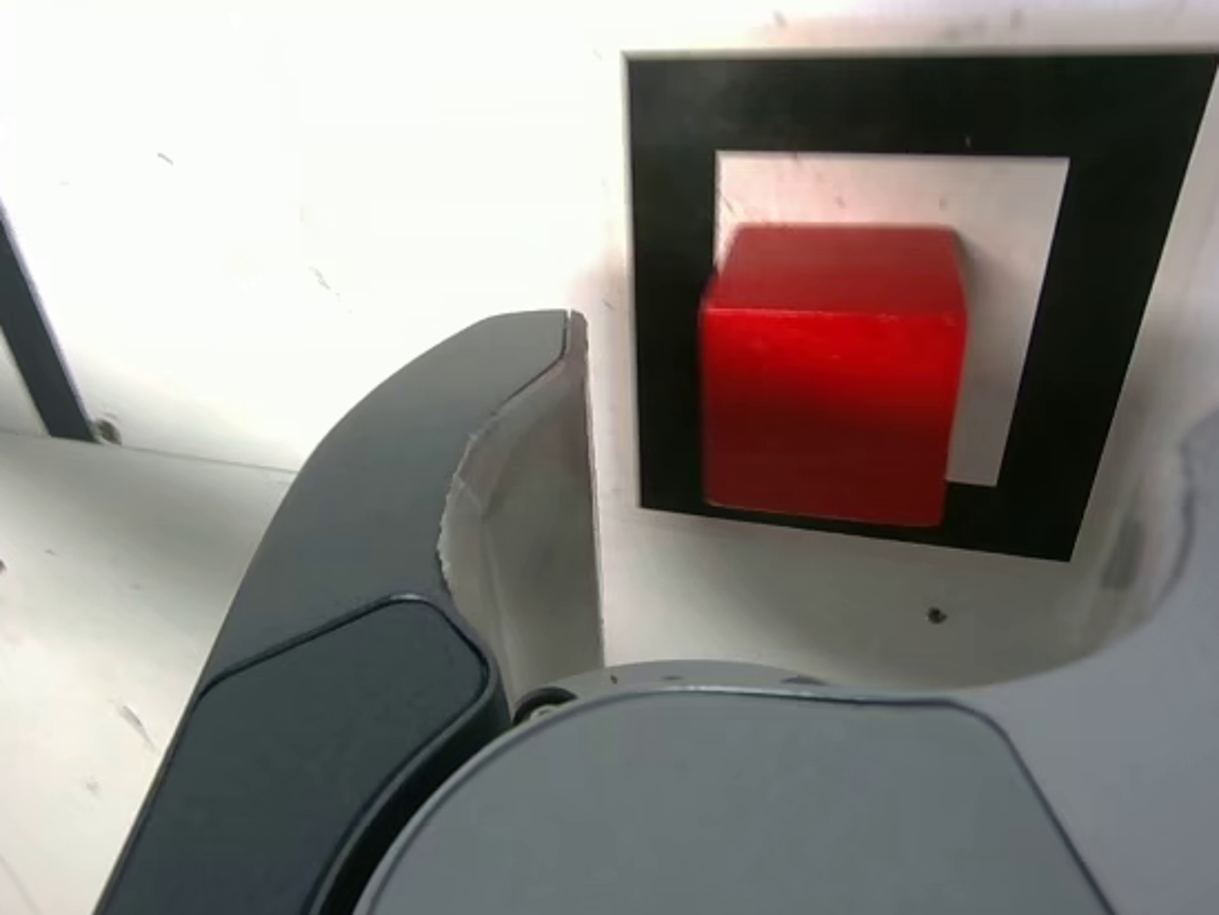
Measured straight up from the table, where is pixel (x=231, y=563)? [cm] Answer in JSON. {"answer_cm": 0.0}
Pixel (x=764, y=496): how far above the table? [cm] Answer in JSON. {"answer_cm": 4.1}
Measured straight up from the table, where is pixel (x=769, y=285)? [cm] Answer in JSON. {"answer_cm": 3.0}
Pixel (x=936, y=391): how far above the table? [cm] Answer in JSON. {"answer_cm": 4.1}
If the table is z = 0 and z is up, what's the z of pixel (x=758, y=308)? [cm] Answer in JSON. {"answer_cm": 3.9}
